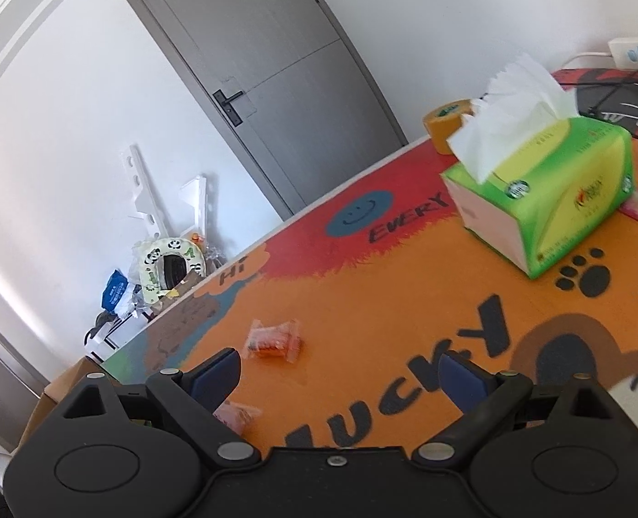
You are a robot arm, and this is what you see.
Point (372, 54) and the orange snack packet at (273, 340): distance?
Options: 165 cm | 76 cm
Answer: 165 cm
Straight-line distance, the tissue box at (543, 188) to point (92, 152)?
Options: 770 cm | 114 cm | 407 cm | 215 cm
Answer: 215 cm
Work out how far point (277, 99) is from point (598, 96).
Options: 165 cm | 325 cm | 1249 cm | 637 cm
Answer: 165 cm
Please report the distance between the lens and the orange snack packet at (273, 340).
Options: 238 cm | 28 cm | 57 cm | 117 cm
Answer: 28 cm
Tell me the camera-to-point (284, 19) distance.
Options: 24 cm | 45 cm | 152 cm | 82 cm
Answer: 152 cm
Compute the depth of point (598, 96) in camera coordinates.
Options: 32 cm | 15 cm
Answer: 32 cm
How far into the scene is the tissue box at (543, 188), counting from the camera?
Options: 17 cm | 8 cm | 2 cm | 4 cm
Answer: 17 cm
